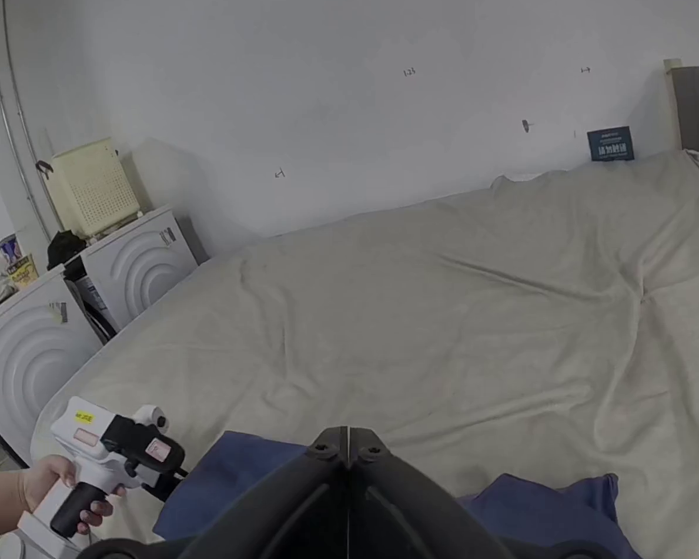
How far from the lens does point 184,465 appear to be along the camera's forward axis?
1.258 feet

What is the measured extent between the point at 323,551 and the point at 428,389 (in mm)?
330

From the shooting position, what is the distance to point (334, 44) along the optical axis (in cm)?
103.7

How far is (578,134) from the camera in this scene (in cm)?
91.5

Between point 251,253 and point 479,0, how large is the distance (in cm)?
126.1

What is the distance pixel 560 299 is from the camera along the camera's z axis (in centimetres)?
41.4

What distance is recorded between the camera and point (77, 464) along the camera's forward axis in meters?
0.250

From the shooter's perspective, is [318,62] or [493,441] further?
[318,62]

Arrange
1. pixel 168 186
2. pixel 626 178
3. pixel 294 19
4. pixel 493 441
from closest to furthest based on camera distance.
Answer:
pixel 493 441, pixel 626 178, pixel 294 19, pixel 168 186

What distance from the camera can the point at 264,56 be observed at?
1125 mm

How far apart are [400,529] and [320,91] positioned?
1337 millimetres

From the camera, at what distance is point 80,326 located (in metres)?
0.993

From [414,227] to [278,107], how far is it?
31.30 inches

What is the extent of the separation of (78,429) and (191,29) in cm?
161.9

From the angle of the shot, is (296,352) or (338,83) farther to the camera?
(338,83)

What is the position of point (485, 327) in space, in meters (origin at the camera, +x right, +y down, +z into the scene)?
(0.189, 0.066, 0.436)

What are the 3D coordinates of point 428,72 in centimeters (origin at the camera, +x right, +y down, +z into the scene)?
(27.5, -71.7, 99.4)

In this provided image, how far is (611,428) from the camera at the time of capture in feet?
0.762

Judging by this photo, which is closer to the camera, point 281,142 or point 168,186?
point 281,142

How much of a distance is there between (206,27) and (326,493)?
1.681m

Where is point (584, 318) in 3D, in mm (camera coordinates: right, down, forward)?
(305, 49, 364)

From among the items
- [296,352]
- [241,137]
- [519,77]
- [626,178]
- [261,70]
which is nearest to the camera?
[296,352]

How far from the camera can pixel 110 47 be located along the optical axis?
1263mm
